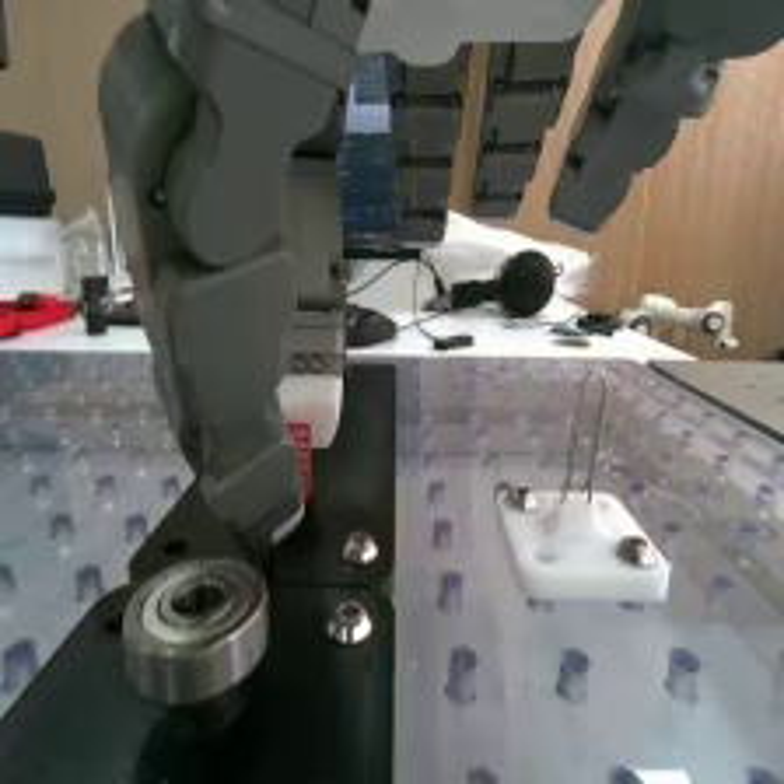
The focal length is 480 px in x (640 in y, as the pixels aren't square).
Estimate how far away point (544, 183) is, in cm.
242.6
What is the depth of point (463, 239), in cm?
100.9
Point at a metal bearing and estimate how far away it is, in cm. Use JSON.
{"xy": [194, 631], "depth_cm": 7.8}
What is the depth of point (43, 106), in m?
2.564
